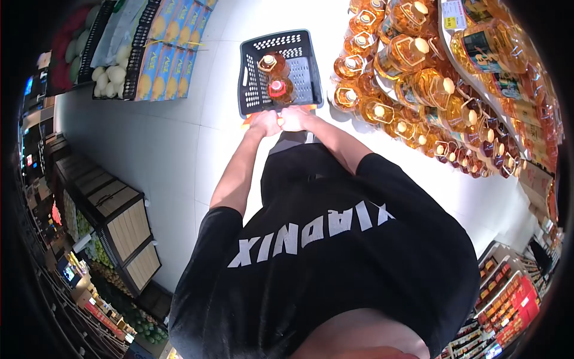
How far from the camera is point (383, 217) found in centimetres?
21.3

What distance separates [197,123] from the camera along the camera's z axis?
4.663ft

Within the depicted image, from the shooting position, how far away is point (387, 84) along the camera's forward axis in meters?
0.70

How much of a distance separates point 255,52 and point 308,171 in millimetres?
863

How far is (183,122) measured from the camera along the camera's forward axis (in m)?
1.37

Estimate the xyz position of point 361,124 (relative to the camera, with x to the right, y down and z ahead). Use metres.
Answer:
(0.547, -0.466, 1.277)

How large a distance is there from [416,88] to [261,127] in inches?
24.51

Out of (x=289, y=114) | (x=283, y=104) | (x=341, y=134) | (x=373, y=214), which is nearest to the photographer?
(x=373, y=214)

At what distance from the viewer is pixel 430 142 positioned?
97.2 centimetres

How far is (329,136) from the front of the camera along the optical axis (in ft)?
1.38

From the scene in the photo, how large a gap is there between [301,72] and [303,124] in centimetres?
86.7

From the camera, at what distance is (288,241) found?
9.19 inches

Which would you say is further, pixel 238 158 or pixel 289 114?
pixel 289 114

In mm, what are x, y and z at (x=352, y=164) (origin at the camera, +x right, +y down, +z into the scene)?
(133, -44, 374)

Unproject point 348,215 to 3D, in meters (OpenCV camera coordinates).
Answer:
(0.083, 0.043, 0.252)

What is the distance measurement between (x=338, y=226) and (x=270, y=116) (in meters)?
0.42

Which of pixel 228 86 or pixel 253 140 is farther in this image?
pixel 228 86

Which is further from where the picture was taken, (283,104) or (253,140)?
(283,104)

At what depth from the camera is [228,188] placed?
1.202ft

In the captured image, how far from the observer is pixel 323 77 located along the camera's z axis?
3.615 feet

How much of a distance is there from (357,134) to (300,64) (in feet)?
2.11

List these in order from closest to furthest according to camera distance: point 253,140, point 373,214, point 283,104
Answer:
point 373,214, point 253,140, point 283,104

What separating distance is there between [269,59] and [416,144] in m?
1.06
